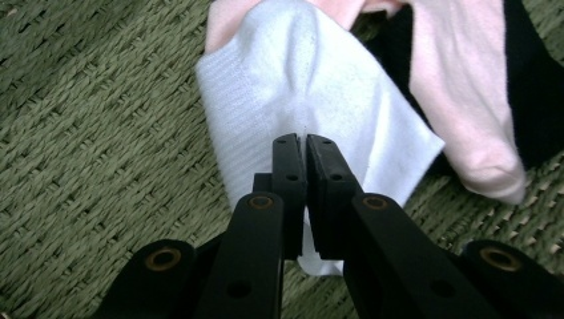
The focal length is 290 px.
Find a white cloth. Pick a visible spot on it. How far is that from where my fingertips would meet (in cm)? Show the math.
Where the fingertips would meet: at (307, 164), depth ≈ 11.2 cm
White cloth: at (293, 80), depth ≈ 10.9 cm
Ahead = object depth - fingertip depth = 10.9 - 11.2 = -0.3 cm
Right of the fingertips ≈ -0.6 cm
Down from the fingertips ≈ -3.2 cm
Distance = sqrt(ahead^2 + right^2 + down^2) = sqrt((-0.3)^2 + (-0.6)^2 + (-3.2)^2) = 3.3 cm
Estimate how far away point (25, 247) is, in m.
0.140
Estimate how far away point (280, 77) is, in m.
0.110
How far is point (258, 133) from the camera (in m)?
0.113
